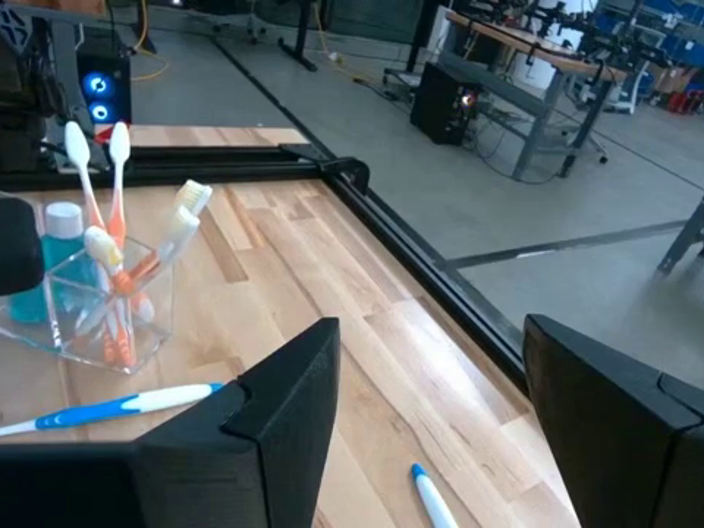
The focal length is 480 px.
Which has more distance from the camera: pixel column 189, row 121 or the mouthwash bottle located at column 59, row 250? Pixel column 189, row 121.
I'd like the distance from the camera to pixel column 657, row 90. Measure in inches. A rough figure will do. 205 in.
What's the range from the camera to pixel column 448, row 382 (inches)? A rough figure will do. 17 in.
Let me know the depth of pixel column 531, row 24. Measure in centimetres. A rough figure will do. 349 cm.
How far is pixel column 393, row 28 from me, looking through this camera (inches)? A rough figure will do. 215 in.
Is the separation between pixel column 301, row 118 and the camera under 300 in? Yes.
